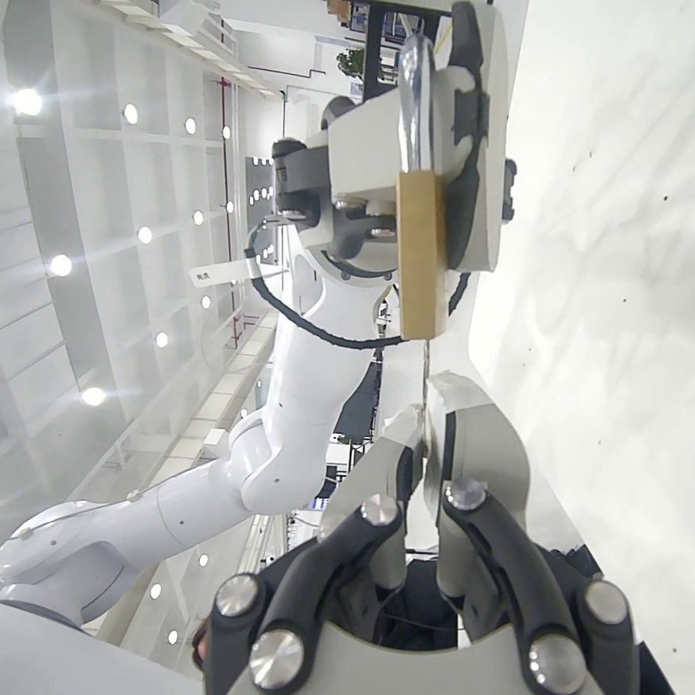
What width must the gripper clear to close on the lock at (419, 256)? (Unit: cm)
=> Approximately 1.0 centimetres
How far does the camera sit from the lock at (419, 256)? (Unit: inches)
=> Approximately 3.4 inches
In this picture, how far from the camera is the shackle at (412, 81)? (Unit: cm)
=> Approximately 7.6 centimetres
